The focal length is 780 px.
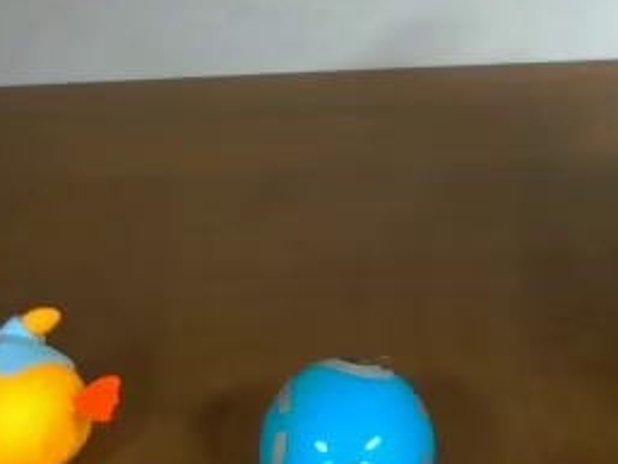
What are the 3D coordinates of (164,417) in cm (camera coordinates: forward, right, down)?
(33.2, -5.9, 7.6)

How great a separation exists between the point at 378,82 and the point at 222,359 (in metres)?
0.309

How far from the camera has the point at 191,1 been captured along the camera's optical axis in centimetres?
58.6

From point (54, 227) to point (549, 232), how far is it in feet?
0.915

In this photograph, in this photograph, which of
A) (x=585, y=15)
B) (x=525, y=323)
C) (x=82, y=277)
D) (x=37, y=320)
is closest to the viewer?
(x=37, y=320)

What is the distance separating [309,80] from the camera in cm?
60.4

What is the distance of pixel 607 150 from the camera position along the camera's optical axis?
489 millimetres

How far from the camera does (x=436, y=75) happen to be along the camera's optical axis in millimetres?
598

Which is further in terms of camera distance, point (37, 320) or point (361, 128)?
point (361, 128)

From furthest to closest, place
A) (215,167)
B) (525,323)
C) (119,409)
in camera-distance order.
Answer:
(215,167), (525,323), (119,409)

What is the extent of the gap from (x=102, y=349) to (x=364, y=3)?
0.342 m

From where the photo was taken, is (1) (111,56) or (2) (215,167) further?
(1) (111,56)

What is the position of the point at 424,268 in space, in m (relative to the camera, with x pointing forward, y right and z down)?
(0.401, 0.059, 0.018)

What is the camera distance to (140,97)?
1.956 ft

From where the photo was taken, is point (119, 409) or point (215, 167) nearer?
point (119, 409)

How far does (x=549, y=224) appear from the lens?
0.426 metres

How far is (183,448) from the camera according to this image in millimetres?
317

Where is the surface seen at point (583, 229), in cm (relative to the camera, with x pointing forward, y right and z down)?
(41.9, 14.9, -0.2)

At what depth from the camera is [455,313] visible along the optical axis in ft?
1.218

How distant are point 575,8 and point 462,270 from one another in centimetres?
29.2

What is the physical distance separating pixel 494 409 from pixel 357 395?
0.300ft

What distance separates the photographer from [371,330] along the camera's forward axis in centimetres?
36.6

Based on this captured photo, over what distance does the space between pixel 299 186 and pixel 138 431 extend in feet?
0.646
